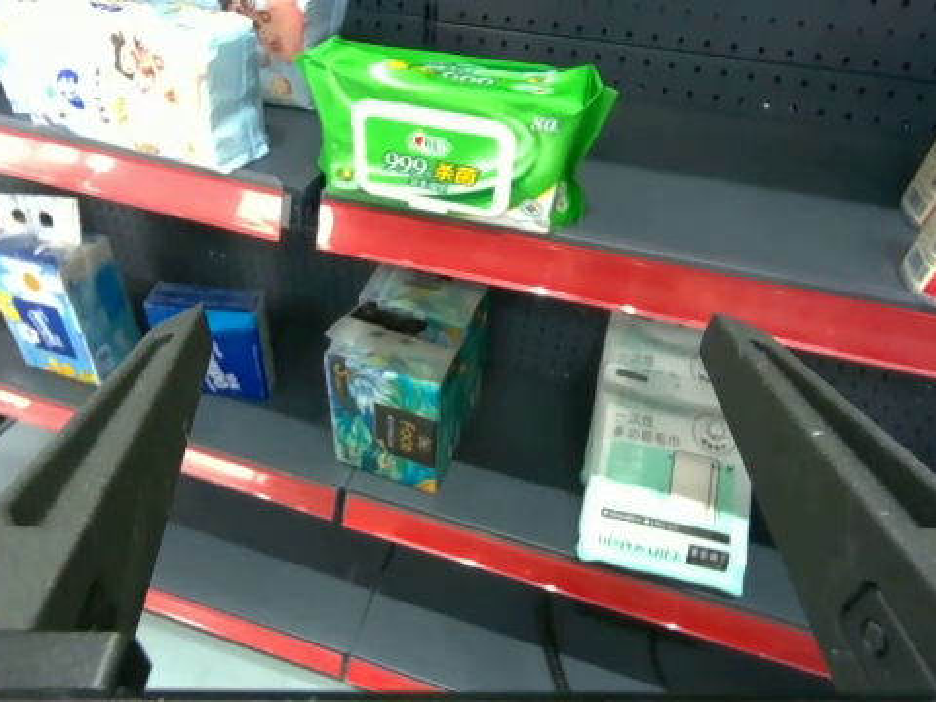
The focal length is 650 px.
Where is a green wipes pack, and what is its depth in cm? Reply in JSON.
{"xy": [459, 135], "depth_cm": 42.2}
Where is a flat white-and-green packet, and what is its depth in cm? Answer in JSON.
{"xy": [671, 468], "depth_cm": 70.4}
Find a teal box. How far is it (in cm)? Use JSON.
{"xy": [412, 371], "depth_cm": 64.4}
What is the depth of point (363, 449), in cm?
74.3
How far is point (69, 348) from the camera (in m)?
0.801
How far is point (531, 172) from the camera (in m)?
0.430
